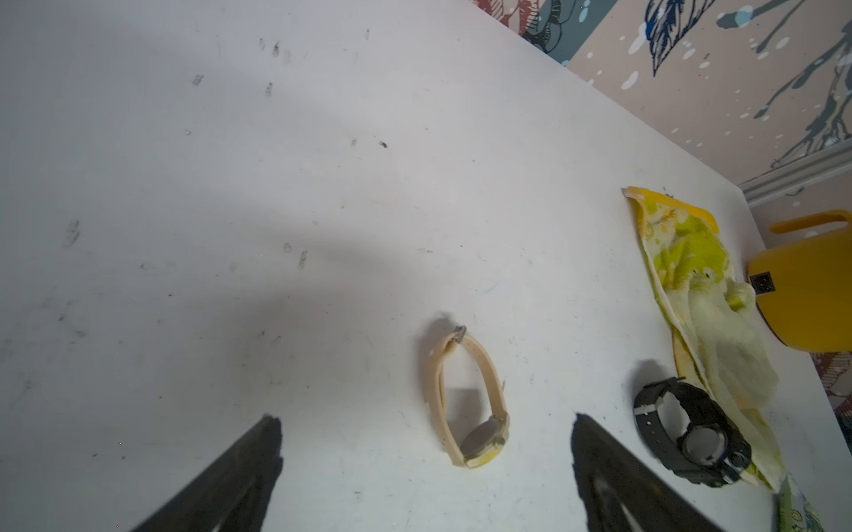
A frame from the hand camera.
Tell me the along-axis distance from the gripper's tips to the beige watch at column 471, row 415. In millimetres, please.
70
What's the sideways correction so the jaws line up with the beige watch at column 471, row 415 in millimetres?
right: 31
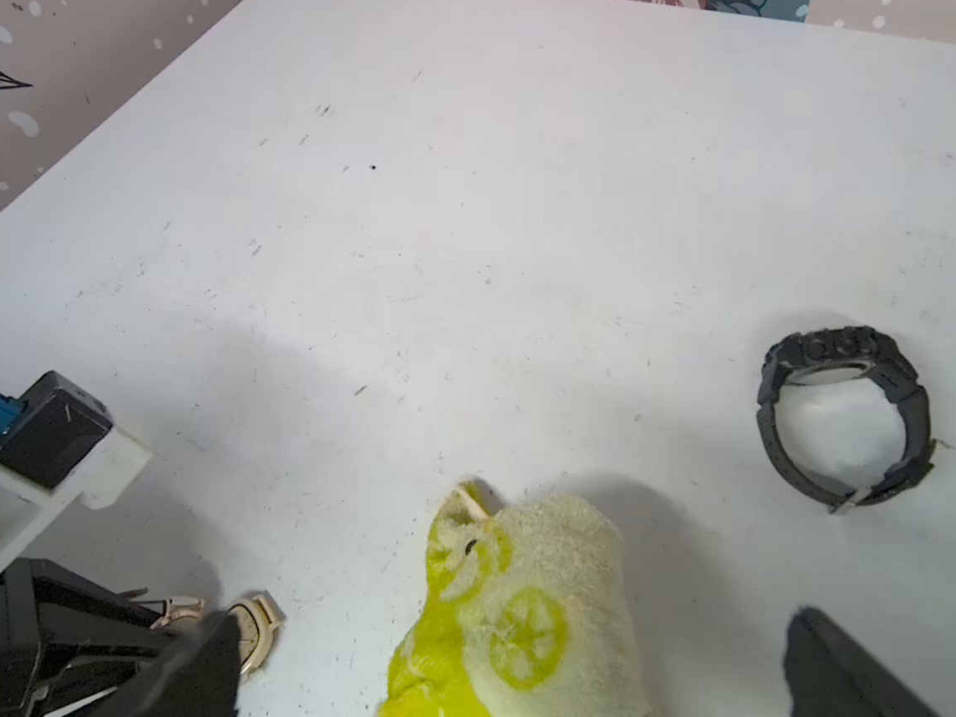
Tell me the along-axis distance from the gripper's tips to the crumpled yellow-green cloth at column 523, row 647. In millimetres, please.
64
